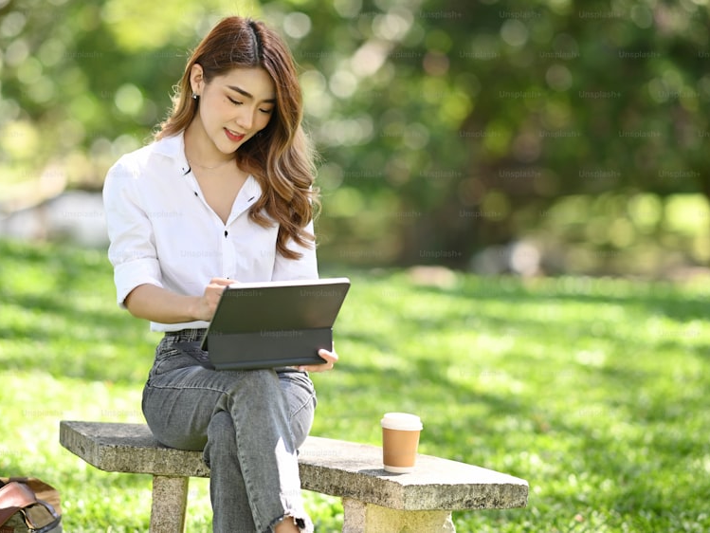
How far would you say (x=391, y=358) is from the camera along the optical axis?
50.2ft

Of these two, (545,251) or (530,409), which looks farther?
(545,251)

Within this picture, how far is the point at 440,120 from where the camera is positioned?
1238 inches

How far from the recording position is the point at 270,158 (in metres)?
7.05

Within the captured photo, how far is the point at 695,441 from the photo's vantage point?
11.4 meters

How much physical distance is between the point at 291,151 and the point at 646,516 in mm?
2619

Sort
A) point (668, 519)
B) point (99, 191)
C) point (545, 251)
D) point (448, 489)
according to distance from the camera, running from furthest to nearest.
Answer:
point (99, 191) > point (545, 251) > point (668, 519) > point (448, 489)

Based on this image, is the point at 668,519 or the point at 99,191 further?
the point at 99,191

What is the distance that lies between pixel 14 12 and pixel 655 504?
26378mm

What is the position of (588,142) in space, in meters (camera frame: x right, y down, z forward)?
(3.83, -2.03, 33.41)

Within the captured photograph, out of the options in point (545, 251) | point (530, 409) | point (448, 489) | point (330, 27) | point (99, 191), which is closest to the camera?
point (448, 489)

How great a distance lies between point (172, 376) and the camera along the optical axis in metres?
6.37

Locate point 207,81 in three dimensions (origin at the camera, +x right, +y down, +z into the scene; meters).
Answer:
(-0.50, -0.63, 6.87)

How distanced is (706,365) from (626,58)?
1622 cm

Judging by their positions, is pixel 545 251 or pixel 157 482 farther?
pixel 545 251

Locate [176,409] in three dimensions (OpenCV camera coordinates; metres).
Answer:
(-0.54, 0.43, 6.17)

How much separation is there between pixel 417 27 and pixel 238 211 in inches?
1021

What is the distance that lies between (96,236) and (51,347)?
3261cm

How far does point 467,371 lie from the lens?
14.9 metres

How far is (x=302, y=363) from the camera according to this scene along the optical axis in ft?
20.7

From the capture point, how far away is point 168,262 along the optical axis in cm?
671

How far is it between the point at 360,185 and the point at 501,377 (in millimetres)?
17773

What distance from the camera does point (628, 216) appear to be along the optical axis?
4179cm
